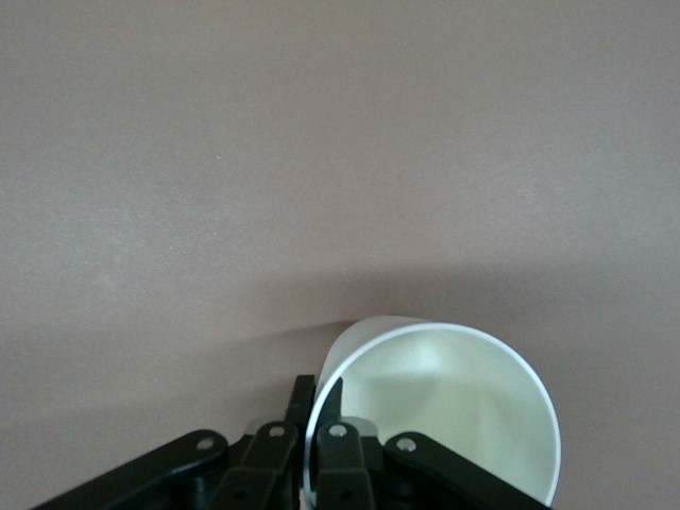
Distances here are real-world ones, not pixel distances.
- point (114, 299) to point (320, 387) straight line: 123 mm
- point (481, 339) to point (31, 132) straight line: 222 mm
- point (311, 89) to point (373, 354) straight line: 137 mm
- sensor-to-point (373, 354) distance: 197 mm
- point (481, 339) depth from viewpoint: 130 mm
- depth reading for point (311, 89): 211 mm
